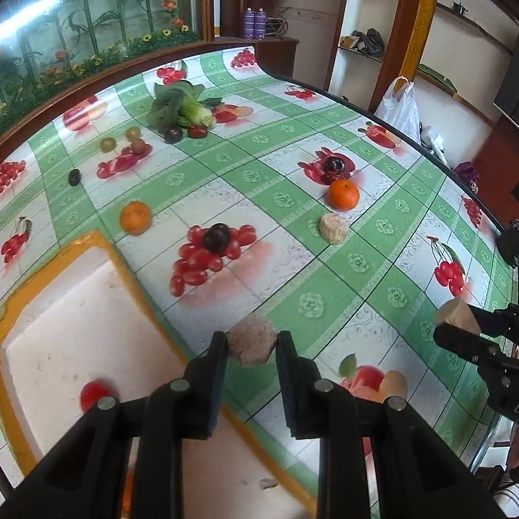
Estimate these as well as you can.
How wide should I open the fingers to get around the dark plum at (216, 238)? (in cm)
about 2 centimeters
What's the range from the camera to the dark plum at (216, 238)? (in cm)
about 20 centimeters
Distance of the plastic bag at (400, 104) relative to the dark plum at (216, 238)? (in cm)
about 111 centimeters
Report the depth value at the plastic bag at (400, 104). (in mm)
about 718 millimeters
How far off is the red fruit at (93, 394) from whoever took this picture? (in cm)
about 13 centimeters
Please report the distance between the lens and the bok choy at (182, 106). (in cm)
about 29 centimeters
